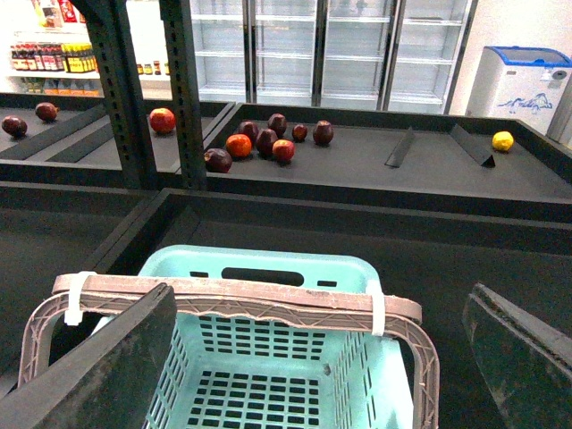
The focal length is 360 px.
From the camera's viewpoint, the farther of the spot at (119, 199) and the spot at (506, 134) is the spot at (506, 134).
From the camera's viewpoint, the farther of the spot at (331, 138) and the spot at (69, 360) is the spot at (331, 138).
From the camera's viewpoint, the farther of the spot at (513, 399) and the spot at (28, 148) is the spot at (28, 148).
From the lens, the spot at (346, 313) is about twenty-seven centimetres away.
